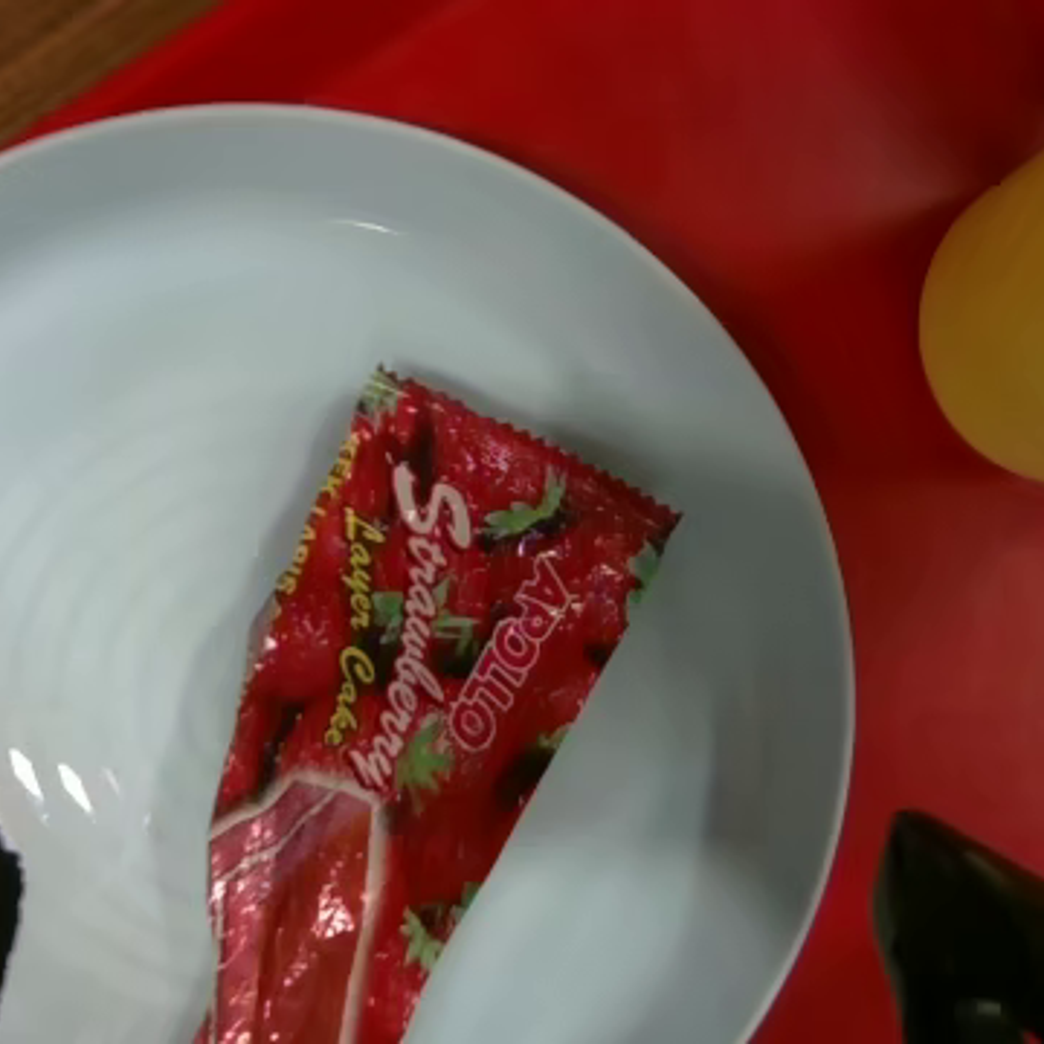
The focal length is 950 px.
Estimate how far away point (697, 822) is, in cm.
16.8
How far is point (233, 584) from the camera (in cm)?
16.0
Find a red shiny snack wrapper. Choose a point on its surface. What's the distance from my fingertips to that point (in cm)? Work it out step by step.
Where the fingertips would meet: pixel (437, 858), depth ~ 9.5 cm
Red shiny snack wrapper: pixel (459, 590), depth ~ 15.1 cm
Forward = object depth - fingertip depth = 15.1 - 9.5 = 5.6 cm
Right of the fingertips ~ 0.3 cm
Down from the fingertips ~ -2.3 cm
Distance = sqrt(forward**2 + right**2 + down**2) = sqrt(5.6**2 + 0.3**2 + (-2.3)**2) = 6.1 cm
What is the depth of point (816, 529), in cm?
15.4
